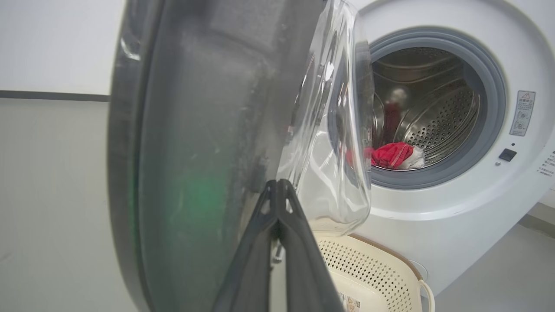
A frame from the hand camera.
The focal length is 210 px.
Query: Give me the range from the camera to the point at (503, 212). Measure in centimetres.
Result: 39.2
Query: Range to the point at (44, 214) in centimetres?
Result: 56.4
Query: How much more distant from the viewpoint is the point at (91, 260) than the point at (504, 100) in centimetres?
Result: 15.0
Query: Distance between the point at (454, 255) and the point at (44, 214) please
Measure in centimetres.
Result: 108.0
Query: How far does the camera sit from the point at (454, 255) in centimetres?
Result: 46.4
